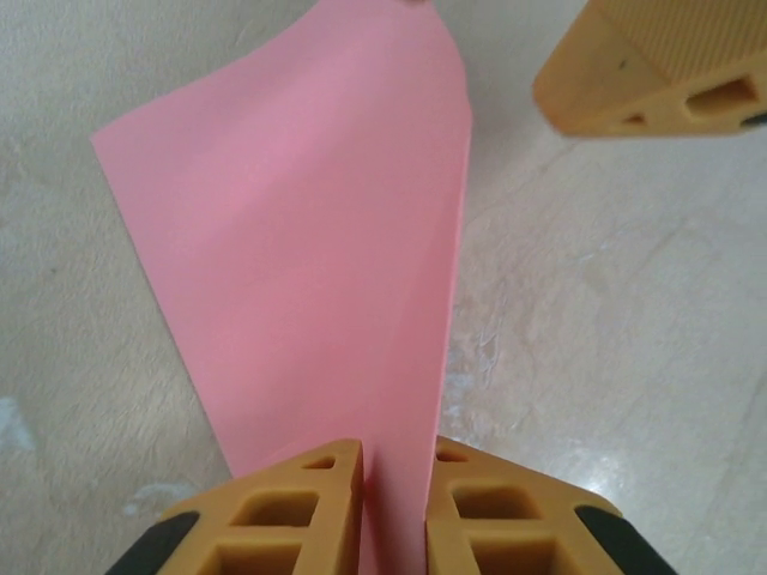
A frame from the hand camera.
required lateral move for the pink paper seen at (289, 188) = Left
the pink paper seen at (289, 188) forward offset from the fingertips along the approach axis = 2.6 in
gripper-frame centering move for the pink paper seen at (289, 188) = 1.1 in left; 1.5 in up
